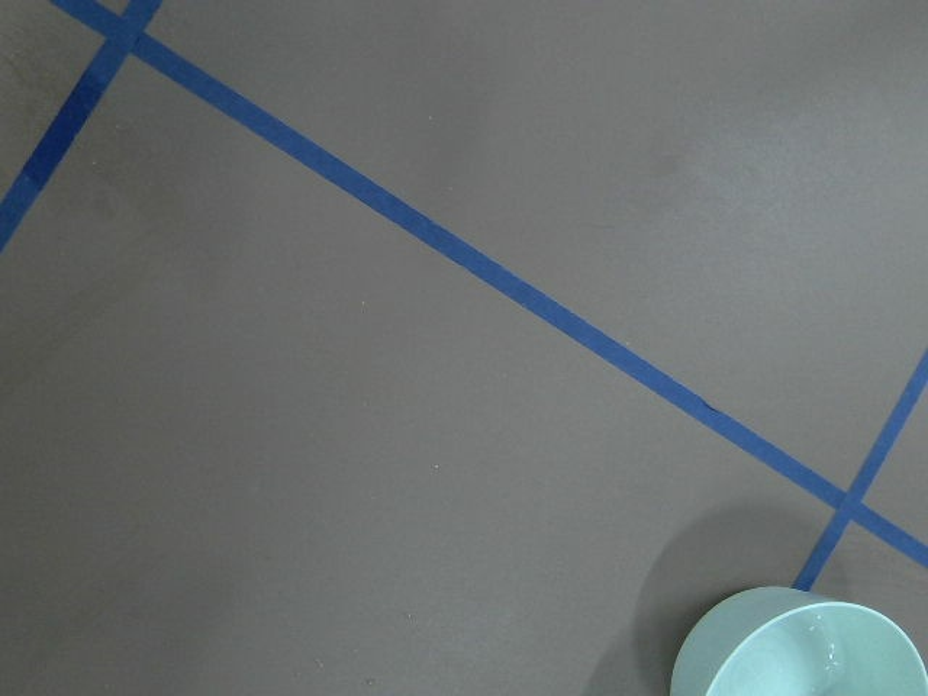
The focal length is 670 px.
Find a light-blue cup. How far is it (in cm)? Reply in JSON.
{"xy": [775, 641], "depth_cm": 33.4}
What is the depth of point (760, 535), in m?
0.333
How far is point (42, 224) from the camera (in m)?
0.271
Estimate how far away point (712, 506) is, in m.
0.328
